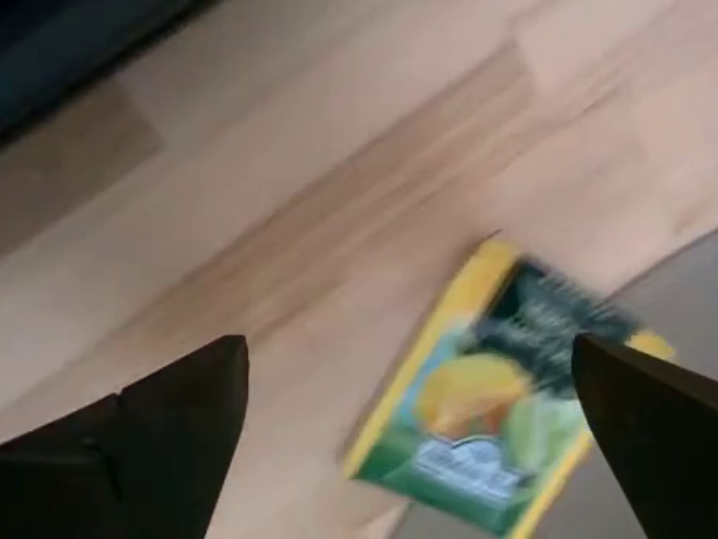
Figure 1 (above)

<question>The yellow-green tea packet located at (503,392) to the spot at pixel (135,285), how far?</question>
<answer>3.7 inches</answer>
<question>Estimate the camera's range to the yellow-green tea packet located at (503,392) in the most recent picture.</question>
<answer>5.0 inches</answer>
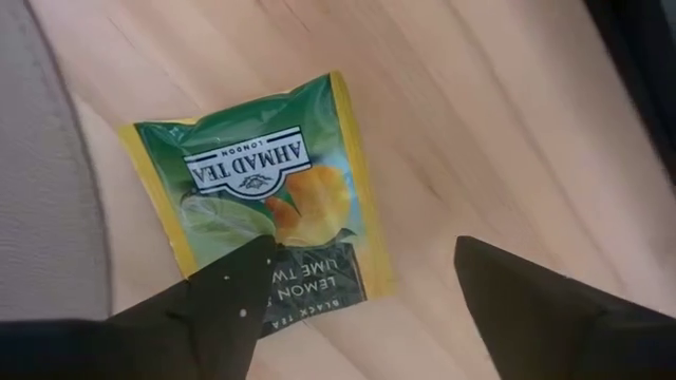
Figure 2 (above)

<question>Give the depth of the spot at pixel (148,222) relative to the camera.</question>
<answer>4.0 inches</answer>
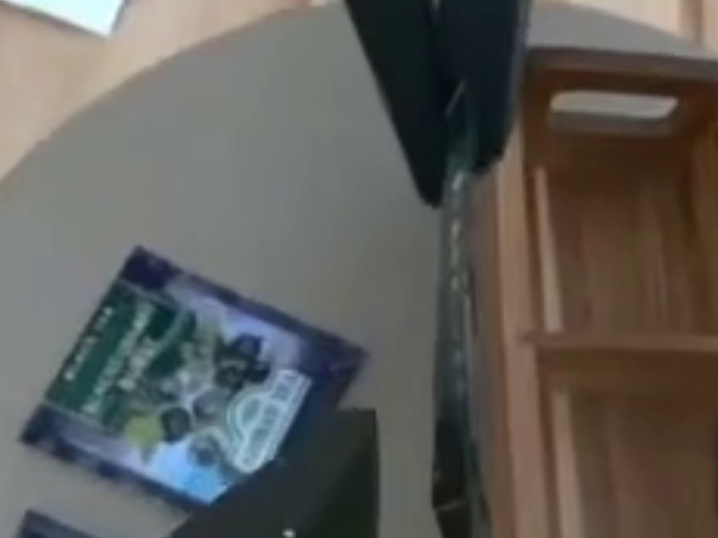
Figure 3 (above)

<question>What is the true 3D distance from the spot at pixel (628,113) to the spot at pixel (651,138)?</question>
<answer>0.4 inches</answer>
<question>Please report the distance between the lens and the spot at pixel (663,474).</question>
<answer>11.4 inches</answer>
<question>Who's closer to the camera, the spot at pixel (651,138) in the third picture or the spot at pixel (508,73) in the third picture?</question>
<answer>The spot at pixel (508,73) in the third picture</answer>
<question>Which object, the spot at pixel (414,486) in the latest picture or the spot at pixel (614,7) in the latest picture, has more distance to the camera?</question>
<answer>The spot at pixel (614,7) in the latest picture</answer>
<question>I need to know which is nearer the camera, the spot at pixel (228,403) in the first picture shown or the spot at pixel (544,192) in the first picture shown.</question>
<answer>The spot at pixel (228,403) in the first picture shown</answer>
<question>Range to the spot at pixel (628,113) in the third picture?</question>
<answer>12.1 inches</answer>
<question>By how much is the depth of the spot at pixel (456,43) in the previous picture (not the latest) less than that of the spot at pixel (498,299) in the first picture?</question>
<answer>0.8 inches</answer>
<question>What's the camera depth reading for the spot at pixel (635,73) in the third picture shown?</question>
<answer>10.9 inches</answer>
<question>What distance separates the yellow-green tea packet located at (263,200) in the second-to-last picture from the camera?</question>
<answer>3.9 inches</answer>
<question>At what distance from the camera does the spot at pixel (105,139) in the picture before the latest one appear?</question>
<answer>3.7 inches</answer>
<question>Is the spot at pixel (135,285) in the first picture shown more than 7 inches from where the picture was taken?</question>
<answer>No</answer>
